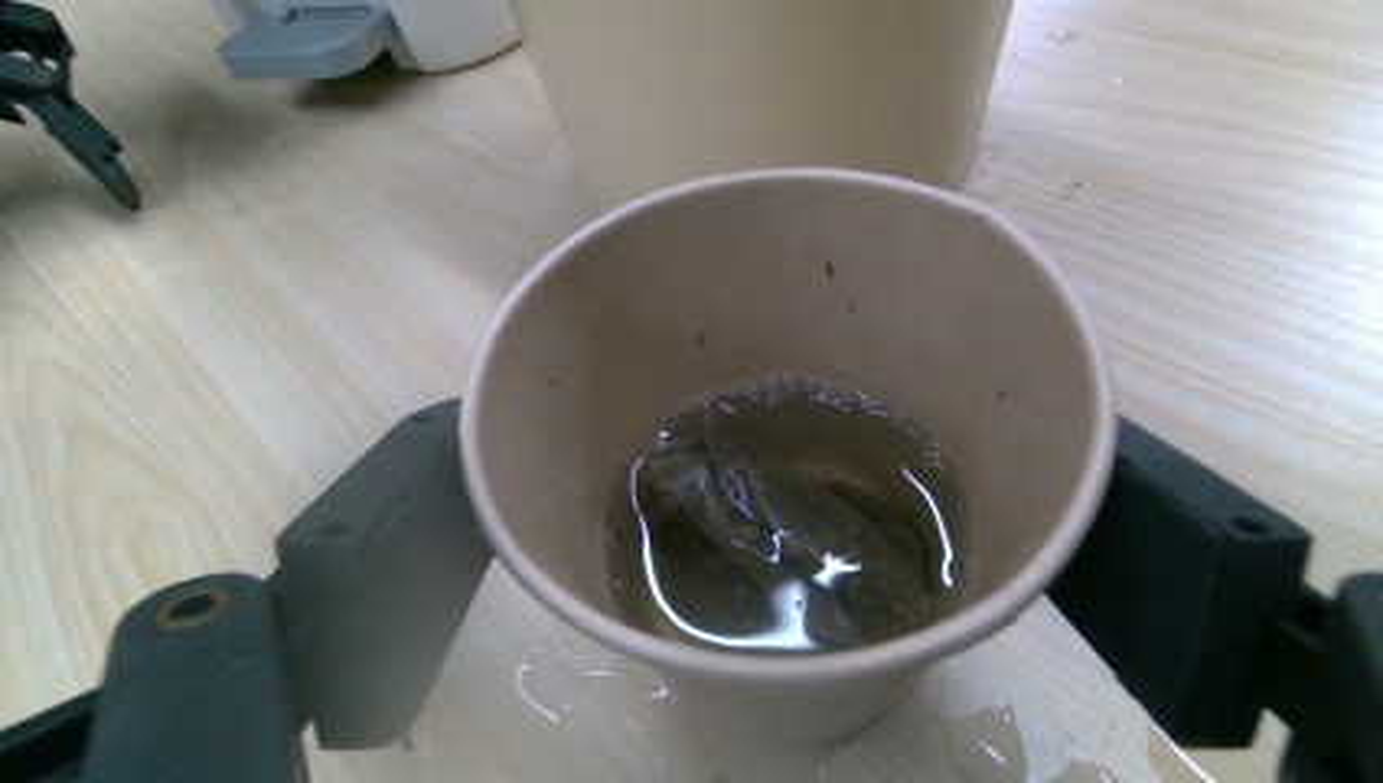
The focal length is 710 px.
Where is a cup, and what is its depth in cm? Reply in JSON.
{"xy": [843, 275], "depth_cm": 9.5}
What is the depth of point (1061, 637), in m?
0.137
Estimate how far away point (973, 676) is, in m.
0.135
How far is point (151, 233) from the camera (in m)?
0.267
